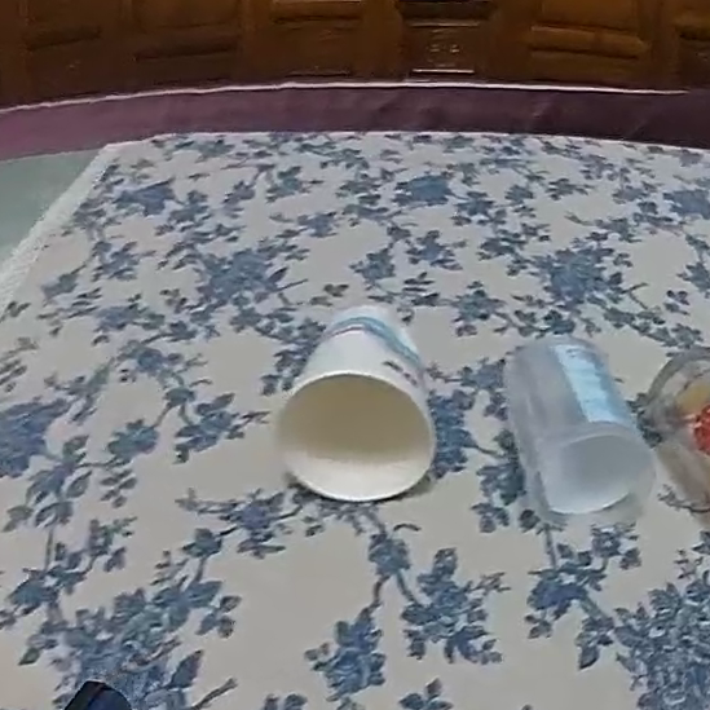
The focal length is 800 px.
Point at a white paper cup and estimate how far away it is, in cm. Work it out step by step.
Pixel: (353, 418)
Edges: (277, 416), (425, 393)
Size in pixels = √((425 - 277)² + (416 - 393)²) = 150 px
Actual size ≈ 6.6 cm
Distance from the camera = focal length · actual size / size in pixels = 800 · 6.6 / 150 = 35.2 cm
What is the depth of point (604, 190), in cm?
65.5
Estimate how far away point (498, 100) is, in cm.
116.8
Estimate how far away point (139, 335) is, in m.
0.47
